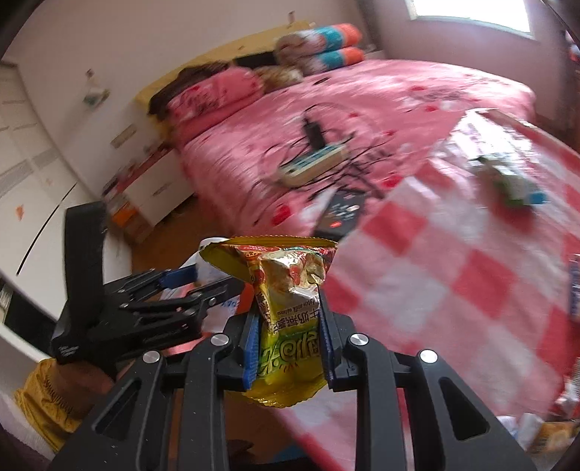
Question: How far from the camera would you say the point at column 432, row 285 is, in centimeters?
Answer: 17.1 cm

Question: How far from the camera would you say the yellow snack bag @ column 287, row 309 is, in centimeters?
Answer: 9.9 cm

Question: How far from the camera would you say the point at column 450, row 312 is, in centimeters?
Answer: 14.9 cm

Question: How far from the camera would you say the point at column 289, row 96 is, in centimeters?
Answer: 117.0 cm

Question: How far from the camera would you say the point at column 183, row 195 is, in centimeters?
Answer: 165.6 cm

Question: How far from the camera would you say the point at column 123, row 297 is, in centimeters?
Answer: 14.7 cm

